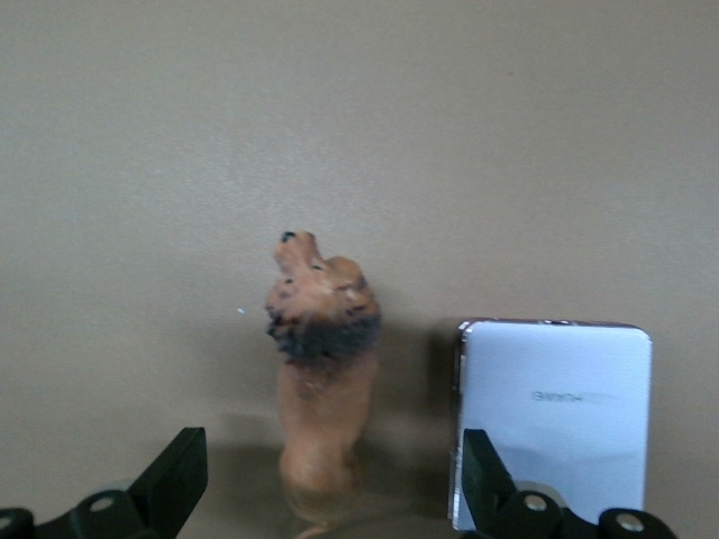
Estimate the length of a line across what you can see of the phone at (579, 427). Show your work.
Physical span: about 7.5 cm
Edges: (456, 423), (647, 430)
Apparent span = sqrt((647 - 456)^2 + (430 - 423)^2) = 191 px
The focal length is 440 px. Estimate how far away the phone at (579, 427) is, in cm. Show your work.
Distance = focal length * physical span / apparent span = 440 * 7.5 / 191 = 17.3 cm
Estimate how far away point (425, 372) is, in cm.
18.3
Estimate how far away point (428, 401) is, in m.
0.184
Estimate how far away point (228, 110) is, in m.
0.180
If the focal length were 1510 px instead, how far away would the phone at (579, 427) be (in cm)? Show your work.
Distance = focal length * physical span / apparent span = 1510 * 7.5 / 191 = 59.3 cm
